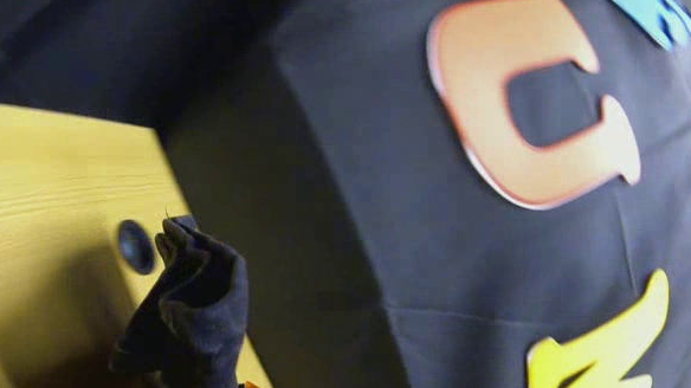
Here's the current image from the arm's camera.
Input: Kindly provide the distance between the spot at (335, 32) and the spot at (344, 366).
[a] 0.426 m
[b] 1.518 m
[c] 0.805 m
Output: a
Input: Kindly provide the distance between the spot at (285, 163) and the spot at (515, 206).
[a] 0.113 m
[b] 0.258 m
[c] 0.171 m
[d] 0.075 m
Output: b
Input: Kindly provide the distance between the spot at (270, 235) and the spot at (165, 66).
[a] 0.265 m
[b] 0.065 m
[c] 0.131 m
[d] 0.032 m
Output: a
